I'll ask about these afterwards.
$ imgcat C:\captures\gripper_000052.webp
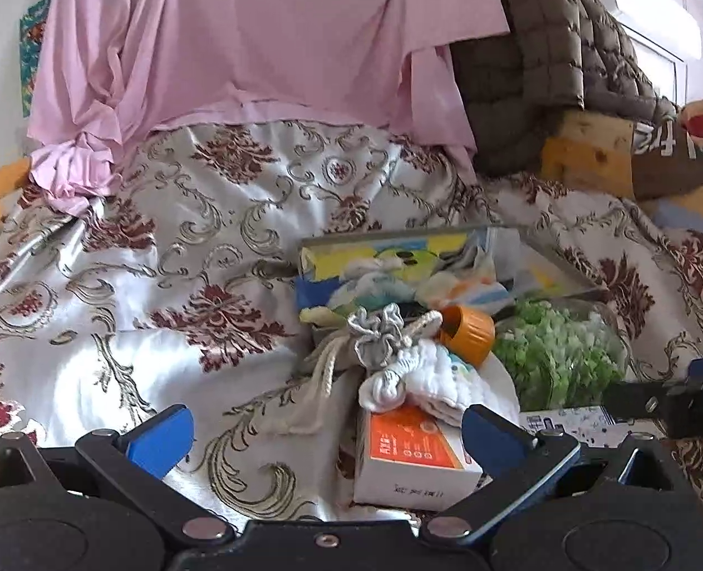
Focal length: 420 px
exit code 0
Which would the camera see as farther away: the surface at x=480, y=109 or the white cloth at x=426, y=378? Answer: The surface at x=480, y=109
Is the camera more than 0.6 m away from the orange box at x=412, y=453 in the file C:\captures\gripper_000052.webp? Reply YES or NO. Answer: NO
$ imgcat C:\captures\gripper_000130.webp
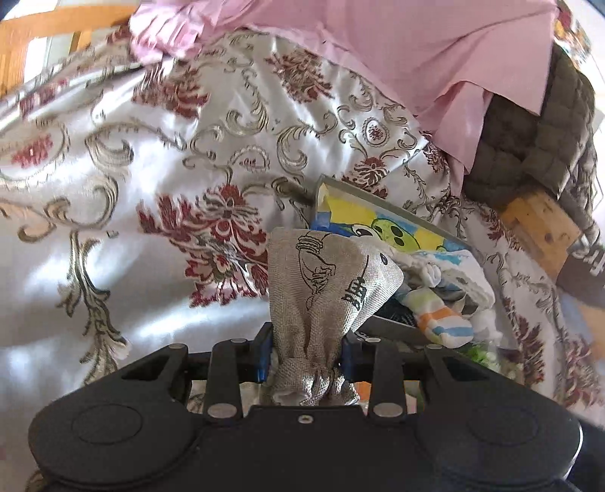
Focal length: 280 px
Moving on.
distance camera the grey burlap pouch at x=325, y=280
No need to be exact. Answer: 0.14 m
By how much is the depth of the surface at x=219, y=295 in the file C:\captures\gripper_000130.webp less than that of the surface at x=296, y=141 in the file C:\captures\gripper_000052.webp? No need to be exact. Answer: 0.57 m
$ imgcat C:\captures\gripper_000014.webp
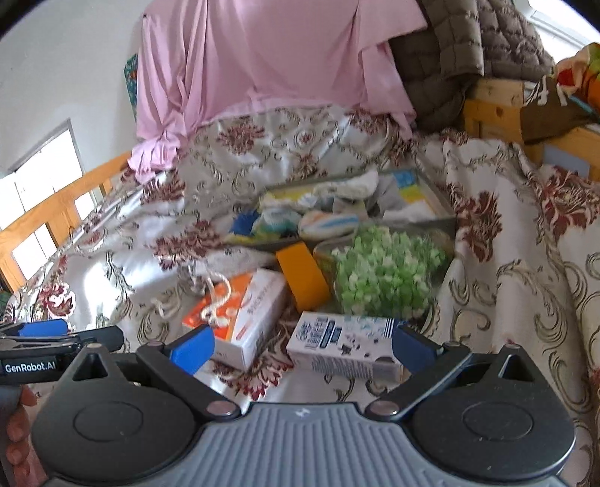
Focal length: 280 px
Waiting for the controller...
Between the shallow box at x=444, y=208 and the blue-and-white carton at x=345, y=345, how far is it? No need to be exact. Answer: 0.29 m
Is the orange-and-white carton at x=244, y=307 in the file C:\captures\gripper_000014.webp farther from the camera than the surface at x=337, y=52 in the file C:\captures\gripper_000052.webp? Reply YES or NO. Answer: NO
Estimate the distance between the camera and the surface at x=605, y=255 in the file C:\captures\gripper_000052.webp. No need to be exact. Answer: 0.54 m
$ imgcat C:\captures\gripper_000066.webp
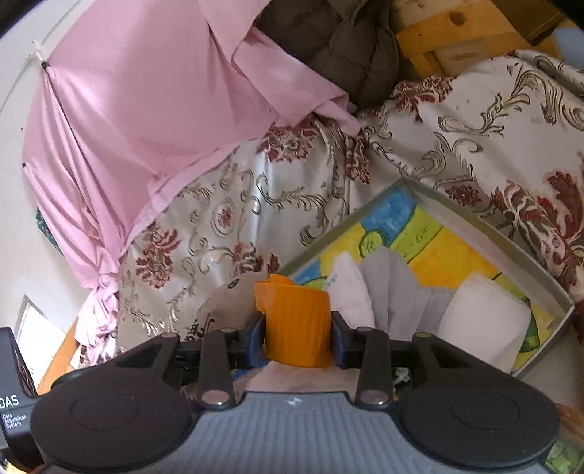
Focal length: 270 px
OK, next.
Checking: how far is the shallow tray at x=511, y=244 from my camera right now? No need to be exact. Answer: 0.14 m
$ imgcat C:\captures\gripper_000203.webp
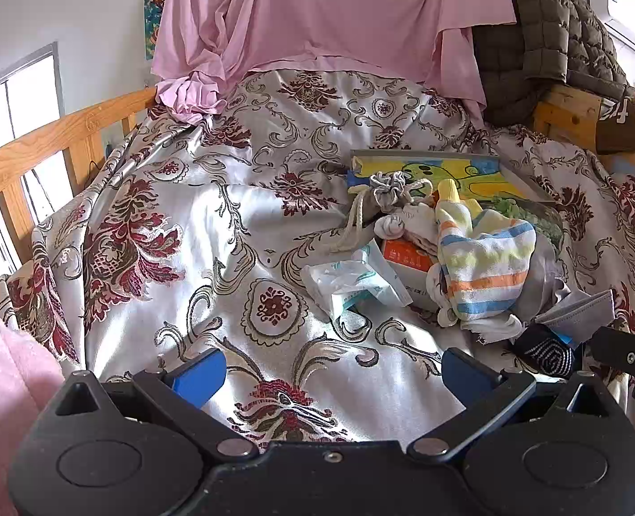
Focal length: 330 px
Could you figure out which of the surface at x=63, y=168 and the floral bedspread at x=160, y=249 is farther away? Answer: The surface at x=63, y=168
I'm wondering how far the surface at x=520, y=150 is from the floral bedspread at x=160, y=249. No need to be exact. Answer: 0.80 m
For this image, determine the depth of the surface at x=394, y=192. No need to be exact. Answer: 0.37 m
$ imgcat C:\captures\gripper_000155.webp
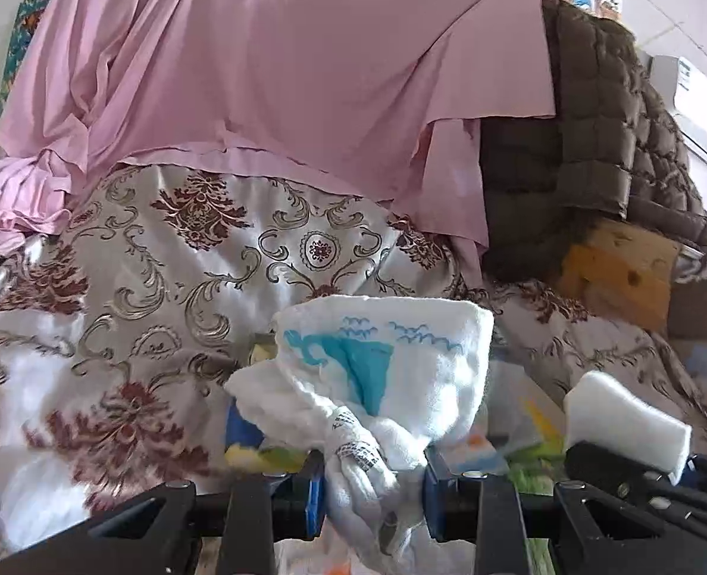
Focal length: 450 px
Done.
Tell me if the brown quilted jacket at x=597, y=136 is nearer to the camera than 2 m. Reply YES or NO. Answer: YES
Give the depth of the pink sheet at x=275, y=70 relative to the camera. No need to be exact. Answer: 0.95 m
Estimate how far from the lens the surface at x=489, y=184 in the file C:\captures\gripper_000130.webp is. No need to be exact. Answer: 0.66 m
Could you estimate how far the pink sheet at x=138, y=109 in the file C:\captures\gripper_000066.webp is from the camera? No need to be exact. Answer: 0.69 m
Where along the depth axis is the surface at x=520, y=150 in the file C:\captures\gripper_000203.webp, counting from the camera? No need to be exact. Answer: 0.69 m
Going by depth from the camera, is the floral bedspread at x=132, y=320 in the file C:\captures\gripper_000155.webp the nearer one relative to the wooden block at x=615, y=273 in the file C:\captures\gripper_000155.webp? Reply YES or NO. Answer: YES
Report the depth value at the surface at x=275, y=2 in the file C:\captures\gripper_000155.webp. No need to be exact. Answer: 0.91 m
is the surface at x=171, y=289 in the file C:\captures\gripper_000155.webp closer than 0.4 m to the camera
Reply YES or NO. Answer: NO
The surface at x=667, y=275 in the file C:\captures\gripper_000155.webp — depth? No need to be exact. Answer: 0.60 m
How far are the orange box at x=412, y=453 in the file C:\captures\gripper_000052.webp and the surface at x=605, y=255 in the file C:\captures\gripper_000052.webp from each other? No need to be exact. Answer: 0.48 m
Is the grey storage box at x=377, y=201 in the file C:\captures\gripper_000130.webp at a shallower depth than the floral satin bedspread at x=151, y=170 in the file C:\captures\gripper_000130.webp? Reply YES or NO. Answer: NO
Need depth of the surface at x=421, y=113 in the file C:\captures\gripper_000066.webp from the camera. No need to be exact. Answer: 0.28 m
